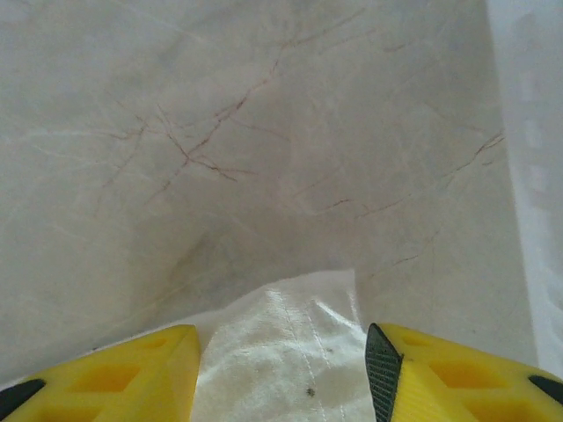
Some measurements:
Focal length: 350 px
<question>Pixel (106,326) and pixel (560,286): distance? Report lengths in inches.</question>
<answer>6 in</answer>
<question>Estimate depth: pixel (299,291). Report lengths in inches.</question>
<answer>4 in</answer>
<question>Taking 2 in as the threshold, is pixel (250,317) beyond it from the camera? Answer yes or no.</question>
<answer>yes</answer>
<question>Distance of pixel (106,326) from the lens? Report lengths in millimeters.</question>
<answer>97 mm</answer>
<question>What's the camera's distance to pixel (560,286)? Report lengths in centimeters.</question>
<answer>11 cm</answer>
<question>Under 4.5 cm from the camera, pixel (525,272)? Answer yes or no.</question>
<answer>no</answer>
